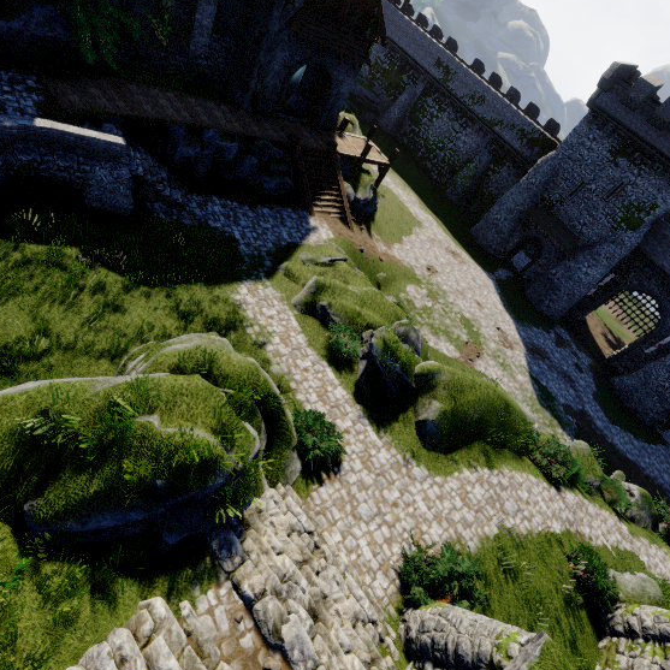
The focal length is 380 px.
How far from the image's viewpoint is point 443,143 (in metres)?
44.3

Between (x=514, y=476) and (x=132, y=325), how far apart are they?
15.5 m

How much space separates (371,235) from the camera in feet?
90.0

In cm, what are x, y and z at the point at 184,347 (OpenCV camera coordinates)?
(-392, 31, 1017)

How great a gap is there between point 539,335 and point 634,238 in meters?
10.6

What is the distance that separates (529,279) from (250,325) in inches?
1253

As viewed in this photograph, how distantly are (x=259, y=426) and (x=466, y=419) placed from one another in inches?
355

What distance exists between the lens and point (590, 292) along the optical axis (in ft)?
117

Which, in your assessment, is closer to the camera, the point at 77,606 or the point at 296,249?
the point at 77,606

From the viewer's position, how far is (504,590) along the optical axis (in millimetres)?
12024

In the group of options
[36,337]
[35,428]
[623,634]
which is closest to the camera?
[35,428]

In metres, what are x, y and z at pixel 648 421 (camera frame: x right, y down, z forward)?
(26.22, 7.19, 31.72)

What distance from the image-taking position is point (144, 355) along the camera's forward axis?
9992 mm

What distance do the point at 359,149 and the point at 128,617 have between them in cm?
2823

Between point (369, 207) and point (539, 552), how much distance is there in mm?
22818

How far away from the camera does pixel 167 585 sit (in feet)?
22.6

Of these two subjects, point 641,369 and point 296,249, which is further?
point 641,369

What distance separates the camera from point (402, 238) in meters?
30.9

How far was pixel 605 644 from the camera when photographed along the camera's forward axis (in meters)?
12.6

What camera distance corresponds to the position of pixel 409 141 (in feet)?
156

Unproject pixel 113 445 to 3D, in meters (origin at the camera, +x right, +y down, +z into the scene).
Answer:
(-3.81, 1.90, 6.75)

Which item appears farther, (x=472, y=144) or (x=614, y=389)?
(x=472, y=144)

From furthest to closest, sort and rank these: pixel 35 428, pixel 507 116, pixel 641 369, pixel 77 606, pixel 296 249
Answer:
pixel 507 116, pixel 641 369, pixel 296 249, pixel 35 428, pixel 77 606
